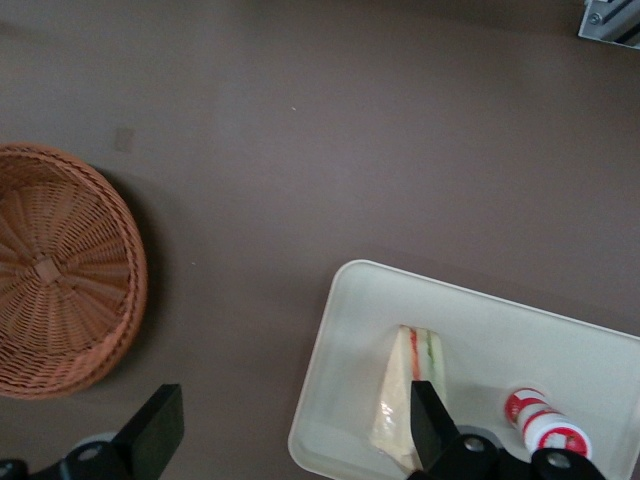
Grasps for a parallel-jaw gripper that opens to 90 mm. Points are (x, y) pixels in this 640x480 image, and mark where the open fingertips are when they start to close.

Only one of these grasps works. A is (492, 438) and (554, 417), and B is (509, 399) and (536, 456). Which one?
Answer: B

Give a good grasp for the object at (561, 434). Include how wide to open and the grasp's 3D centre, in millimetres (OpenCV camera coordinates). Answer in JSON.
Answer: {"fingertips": [[506, 435], [580, 412]], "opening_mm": 75, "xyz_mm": [219, 177, 383]}

